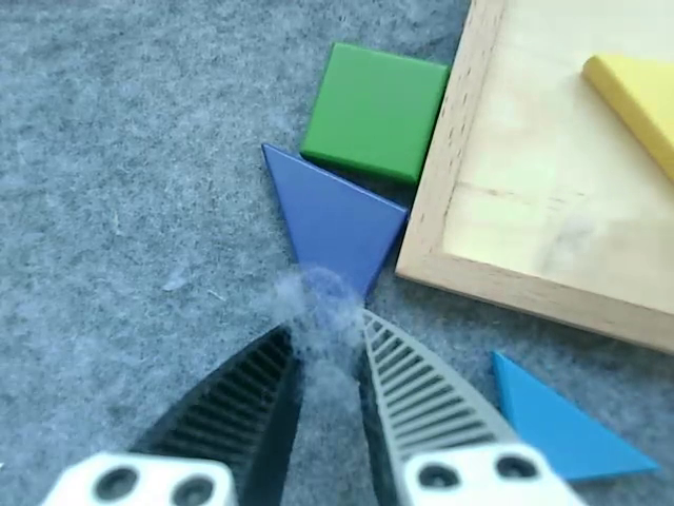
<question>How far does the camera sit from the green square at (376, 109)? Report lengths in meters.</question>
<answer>0.133 meters</answer>
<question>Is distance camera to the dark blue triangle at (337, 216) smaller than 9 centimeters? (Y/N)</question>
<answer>N</answer>
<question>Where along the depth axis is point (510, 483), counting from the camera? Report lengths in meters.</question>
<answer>0.070 meters</answer>
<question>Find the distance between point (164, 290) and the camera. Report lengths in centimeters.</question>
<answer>14.1 centimeters</answer>
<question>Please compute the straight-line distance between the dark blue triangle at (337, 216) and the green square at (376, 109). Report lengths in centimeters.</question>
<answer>3.2 centimeters</answer>
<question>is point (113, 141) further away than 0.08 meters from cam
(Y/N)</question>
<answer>Y</answer>
